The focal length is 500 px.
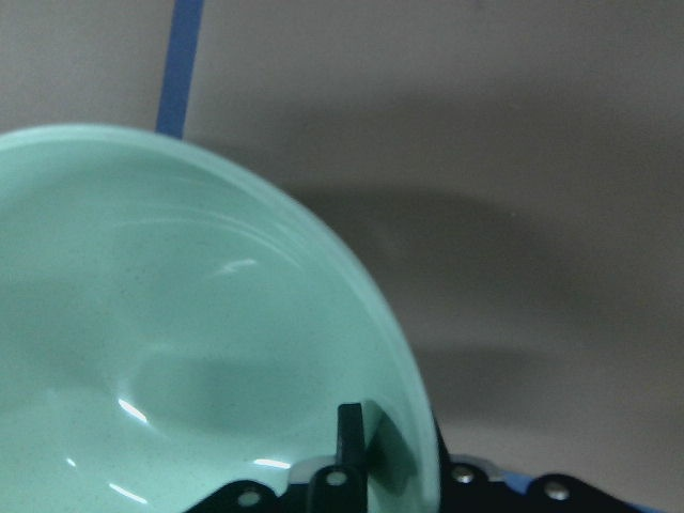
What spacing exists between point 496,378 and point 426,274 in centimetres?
4.4

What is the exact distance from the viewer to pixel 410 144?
158 millimetres

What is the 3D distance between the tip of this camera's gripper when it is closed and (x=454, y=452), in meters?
0.03

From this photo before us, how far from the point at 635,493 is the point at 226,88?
0.20m

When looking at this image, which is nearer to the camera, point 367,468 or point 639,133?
point 367,468

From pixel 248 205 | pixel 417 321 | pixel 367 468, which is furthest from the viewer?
pixel 417 321

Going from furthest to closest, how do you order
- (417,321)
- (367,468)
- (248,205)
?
(417,321) → (248,205) → (367,468)

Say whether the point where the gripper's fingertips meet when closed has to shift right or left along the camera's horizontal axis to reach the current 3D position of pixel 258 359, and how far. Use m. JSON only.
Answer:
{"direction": "left", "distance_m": 0.040}

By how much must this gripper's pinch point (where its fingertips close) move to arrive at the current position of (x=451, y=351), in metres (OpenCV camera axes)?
(0.024, -0.025, 0.011)

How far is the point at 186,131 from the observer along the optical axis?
16.7cm

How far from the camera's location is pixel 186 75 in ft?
0.54

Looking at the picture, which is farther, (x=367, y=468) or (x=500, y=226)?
(x=500, y=226)

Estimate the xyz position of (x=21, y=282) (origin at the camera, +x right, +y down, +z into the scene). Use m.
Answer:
(-0.090, 0.007, 0.138)

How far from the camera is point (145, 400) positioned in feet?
0.53

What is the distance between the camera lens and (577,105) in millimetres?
150

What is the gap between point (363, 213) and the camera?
16.5 cm

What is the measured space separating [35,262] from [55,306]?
0.052 ft

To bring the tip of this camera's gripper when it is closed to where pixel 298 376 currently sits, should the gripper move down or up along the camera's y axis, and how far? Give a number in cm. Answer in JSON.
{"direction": "up", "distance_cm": 2.0}

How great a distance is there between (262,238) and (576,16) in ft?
0.37

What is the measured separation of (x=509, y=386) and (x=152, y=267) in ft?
0.41

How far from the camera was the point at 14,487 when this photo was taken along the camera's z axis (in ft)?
0.46

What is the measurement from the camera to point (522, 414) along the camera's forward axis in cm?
17.1

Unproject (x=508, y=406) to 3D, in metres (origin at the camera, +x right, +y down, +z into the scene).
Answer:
(0.057, 0.051, 0.172)

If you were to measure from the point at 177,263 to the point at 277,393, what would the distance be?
52mm

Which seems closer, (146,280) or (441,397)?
(146,280)

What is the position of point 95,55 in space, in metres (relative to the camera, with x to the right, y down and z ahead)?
(-0.083, -0.068, 0.165)

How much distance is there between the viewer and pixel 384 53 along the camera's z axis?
0.15m
